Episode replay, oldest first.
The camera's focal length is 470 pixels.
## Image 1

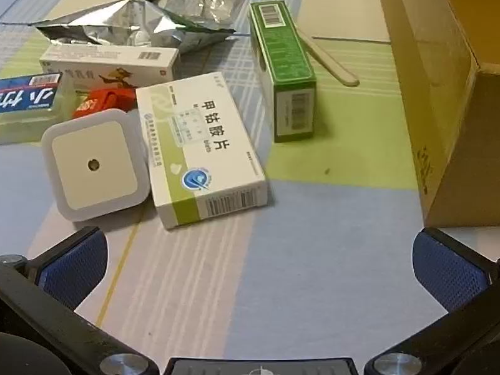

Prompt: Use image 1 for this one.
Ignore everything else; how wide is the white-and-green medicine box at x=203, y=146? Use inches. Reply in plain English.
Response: Looks like 2.8 inches.

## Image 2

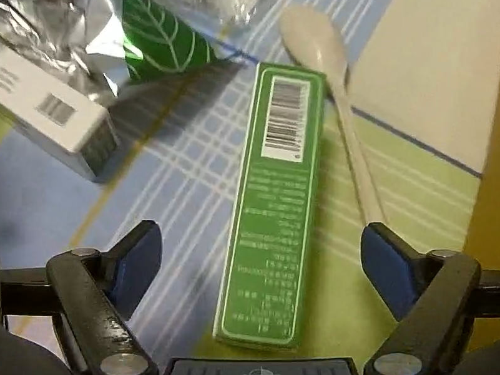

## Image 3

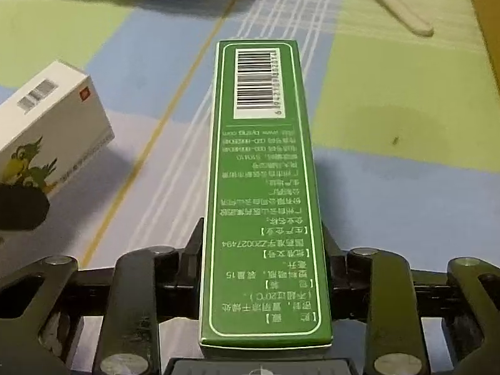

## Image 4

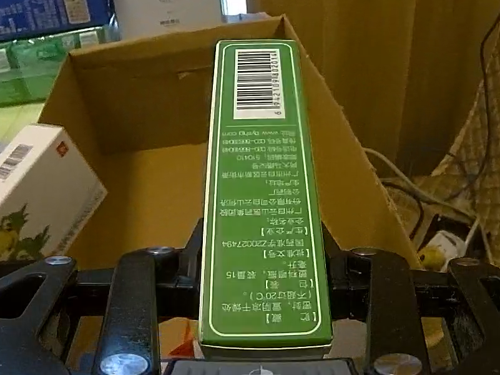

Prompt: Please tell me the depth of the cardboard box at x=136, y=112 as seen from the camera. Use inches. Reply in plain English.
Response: About 18.0 inches from the camera.

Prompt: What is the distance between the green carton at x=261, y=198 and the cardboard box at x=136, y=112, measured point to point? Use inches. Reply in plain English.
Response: I get 14.6 inches.

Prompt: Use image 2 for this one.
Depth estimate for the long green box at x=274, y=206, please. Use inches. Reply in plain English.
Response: Close to 6.7 inches.

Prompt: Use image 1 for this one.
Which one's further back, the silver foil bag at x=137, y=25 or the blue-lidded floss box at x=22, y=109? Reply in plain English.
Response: The silver foil bag is the farther one.

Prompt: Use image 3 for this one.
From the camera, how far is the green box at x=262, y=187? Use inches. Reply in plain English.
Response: About 4.4 inches.

